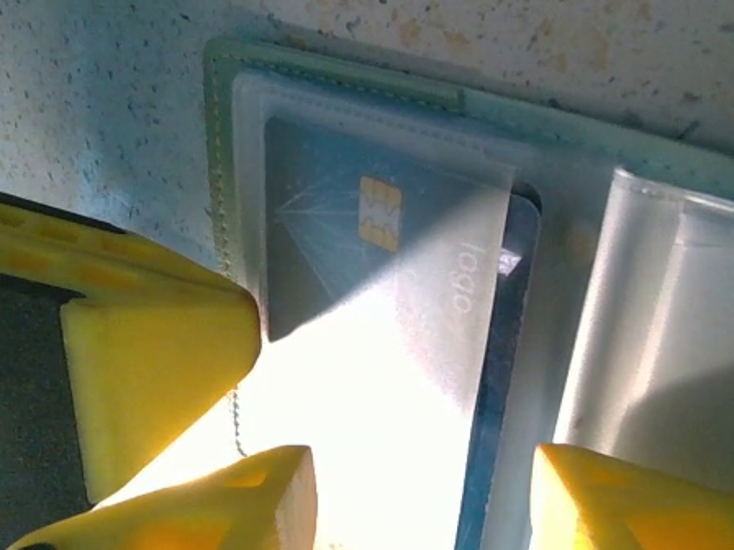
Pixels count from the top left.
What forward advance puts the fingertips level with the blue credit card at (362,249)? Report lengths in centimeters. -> 3.5 cm.
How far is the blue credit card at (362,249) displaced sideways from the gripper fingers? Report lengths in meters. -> About 0.011 m left.
